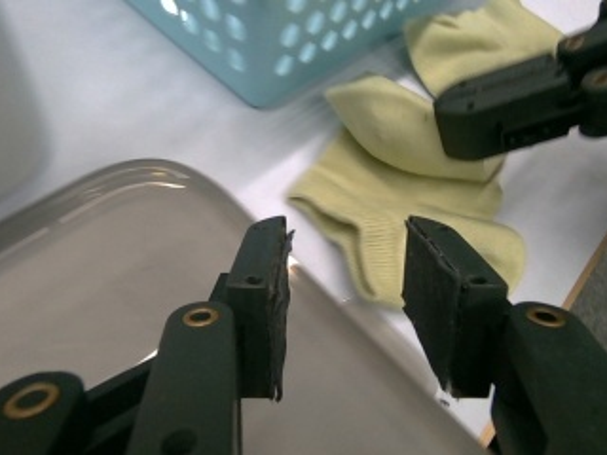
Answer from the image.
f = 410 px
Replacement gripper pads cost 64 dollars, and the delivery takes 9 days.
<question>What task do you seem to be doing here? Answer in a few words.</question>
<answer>Handling crumpled fabric</answer>
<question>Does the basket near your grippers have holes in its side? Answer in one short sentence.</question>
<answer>Yes, the basket has rows of holes in its side.</answer>
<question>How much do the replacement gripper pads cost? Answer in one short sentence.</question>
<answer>The replacement gripper pads cost 64 dollars.</answer>
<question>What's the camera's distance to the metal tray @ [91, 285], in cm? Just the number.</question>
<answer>13.8</answer>
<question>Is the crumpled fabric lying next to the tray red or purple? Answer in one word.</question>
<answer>Yellow</answer>
